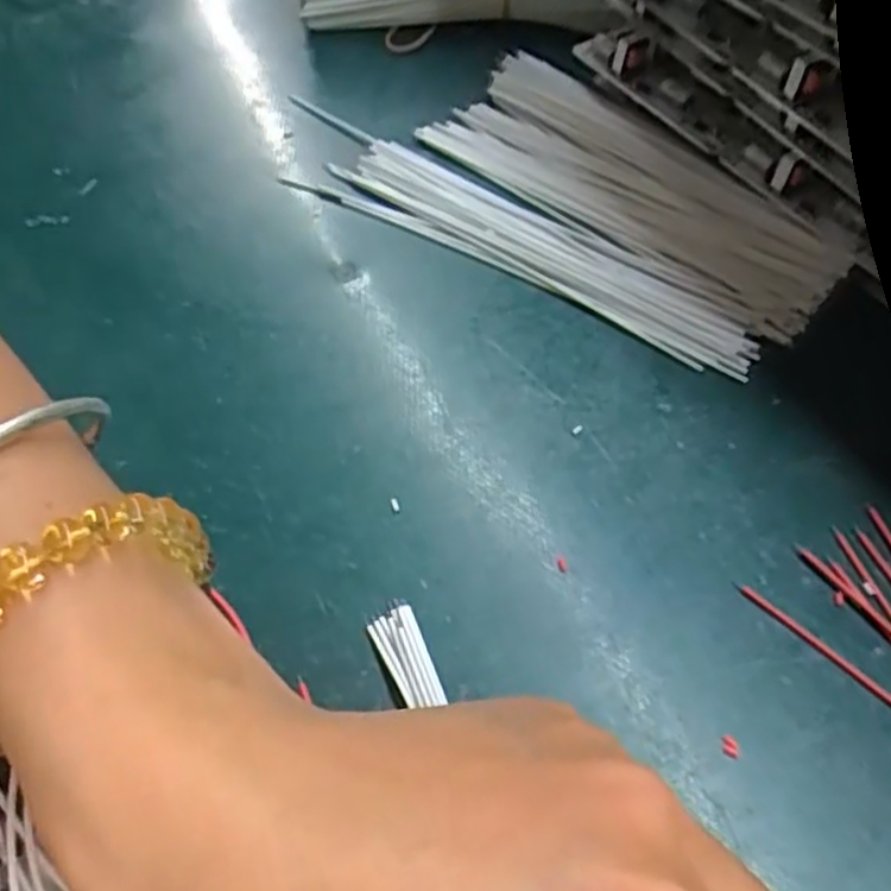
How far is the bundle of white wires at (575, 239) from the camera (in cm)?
26.8
